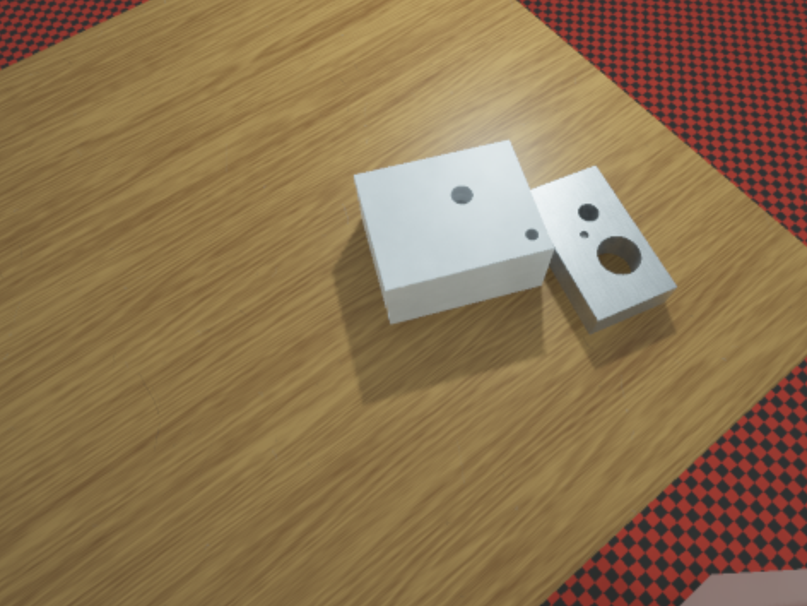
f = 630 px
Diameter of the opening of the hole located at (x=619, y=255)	3.7 centimetres
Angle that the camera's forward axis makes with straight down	24°
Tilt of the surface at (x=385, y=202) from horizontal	0°
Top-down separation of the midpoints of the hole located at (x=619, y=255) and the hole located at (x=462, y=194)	13.5 centimetres
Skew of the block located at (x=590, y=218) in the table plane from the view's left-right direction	68°
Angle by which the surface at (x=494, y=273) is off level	90°
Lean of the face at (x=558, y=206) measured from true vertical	90°
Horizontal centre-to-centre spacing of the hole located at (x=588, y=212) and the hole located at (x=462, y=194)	11.0 centimetres
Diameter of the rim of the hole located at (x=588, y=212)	1.8 centimetres
